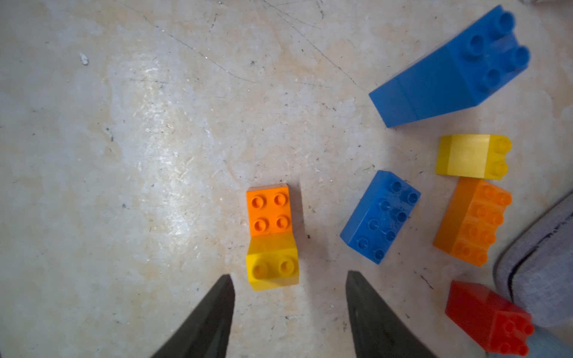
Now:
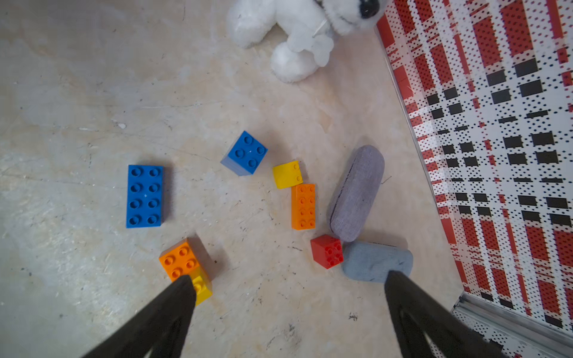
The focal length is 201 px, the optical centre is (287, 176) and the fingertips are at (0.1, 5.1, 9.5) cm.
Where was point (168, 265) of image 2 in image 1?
[254, 208]
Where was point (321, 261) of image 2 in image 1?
[468, 328]
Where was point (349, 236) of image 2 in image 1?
[547, 317]
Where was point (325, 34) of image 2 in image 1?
out of view
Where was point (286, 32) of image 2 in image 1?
out of view
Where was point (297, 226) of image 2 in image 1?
[445, 248]
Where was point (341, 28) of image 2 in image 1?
out of view
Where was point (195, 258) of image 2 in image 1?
[290, 217]
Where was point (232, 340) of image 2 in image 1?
[289, 356]
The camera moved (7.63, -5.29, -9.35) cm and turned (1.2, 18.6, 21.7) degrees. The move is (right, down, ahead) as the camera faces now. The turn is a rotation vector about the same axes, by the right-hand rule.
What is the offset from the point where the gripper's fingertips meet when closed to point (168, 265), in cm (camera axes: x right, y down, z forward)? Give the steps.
In image 1: (254, 208)
Lens distortion: small
Without the rotation = (254, 208) rotated by (-1.2, -18.6, -21.7) degrees = (199, 240)
Parallax in x = 199 - 168 = 31 px
Pixels from centre = 199 - 287 = -88 px
Depth = (focal length · move right - pixels from centre · move ahead) / parallax = (201 · 7.63 - (-88) · (-9.35)) / 31 = (1533.63 - 822.8) / 31 = 710.83 / 31 = 22.9 cm
Right of the camera ≈ -13.7 cm
Down from the camera ≈ 9.5 cm
Offset = (right, down, depth) - fingertips = (-13.7, 9.5, 22.9) - (0.1, 5.1, 9.5) = (-13.8, 4.4, 13.4) cm
Is that point where the fingertips would close? no
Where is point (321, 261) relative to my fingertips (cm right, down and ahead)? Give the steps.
In image 1: (468, 328)
Lens distortion: small
Without the rotation = (468, 328) rotated by (-1.2, -18.6, -21.7) degrees = (408, 249)
Parallax in x = 408 - 321 = 87 px
Pixels from centre = 408 - 287 = 121 px
Depth = (focal length · move right - pixels from centre · move ahead) / parallax = (201 · 7.63 - 121 · (-9.35)) / 87 = (1533.63 - (-1131.35)) / 87 = 2664.98 / 87 = 30.6 cm
Right of the camera ≈ 5.2 cm
Down from the camera ≈ 12.2 cm
Offset = (right, down, depth) - fingertips = (5.2, 12.2, 30.6) - (0.1, 5.1, 9.5) = (5.1, 7.1, 21.1) cm
Is that point where the fingertips would close? no
